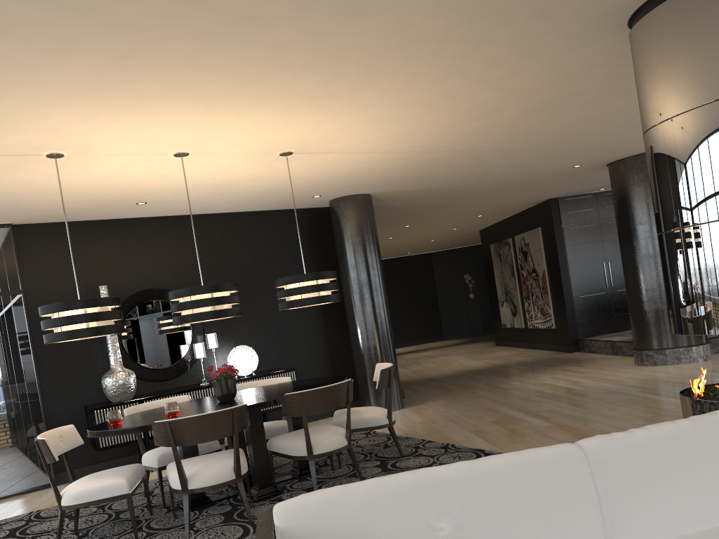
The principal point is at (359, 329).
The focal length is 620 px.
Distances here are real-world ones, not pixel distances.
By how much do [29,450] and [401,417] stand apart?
3974 mm

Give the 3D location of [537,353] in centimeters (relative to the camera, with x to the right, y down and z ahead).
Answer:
(335, 46, 1166)

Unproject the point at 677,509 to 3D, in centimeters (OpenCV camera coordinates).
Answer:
(96, 55, 188)

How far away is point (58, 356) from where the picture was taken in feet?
21.4

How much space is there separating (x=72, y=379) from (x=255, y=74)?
4.37 meters

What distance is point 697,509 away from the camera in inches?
74.3

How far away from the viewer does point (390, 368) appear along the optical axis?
207 inches

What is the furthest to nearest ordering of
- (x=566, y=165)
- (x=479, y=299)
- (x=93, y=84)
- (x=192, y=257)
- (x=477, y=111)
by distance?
1. (x=479, y=299)
2. (x=566, y=165)
3. (x=192, y=257)
4. (x=477, y=111)
5. (x=93, y=84)

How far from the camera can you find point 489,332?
18.8 meters

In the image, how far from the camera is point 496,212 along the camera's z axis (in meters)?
11.6

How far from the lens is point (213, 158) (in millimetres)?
5106

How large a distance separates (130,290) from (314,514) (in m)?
5.76

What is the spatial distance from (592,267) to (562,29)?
312 inches

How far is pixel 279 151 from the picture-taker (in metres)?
5.22

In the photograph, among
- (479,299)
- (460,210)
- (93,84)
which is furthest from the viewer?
(479,299)

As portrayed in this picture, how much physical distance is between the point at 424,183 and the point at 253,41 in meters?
4.72

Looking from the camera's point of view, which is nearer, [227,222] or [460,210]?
[227,222]

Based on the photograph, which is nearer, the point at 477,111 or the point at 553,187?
the point at 477,111

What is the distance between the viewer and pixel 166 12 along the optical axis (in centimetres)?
272

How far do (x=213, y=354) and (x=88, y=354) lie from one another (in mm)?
1357

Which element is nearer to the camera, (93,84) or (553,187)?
(93,84)

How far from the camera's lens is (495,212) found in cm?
1159

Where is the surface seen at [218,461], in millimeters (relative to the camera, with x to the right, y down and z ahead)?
(-973, 917, 4284)
